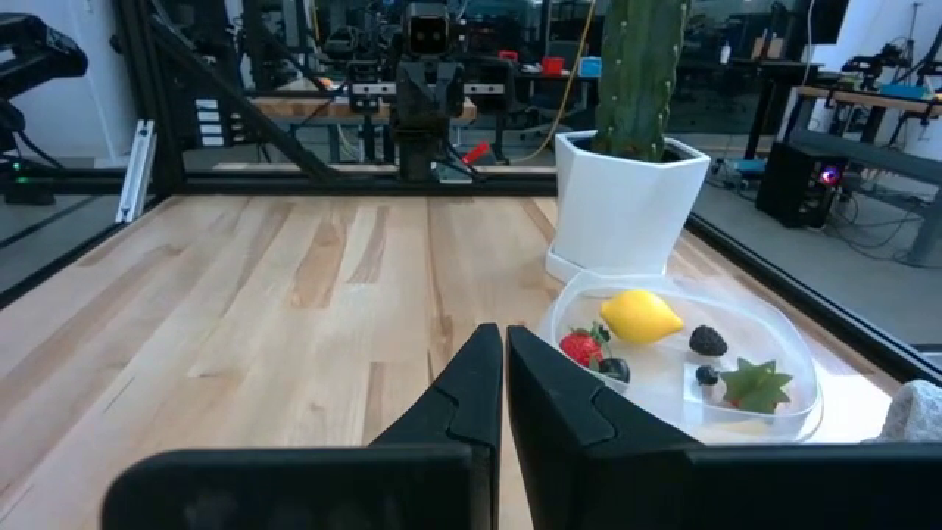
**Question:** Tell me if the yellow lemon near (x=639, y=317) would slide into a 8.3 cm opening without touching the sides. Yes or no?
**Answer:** yes

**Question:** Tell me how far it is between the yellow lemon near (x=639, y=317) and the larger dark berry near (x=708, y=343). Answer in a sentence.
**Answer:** As the crow flies, the yellow lemon near (x=639, y=317) to the larger dark berry near (x=708, y=343) is 5.5 cm.

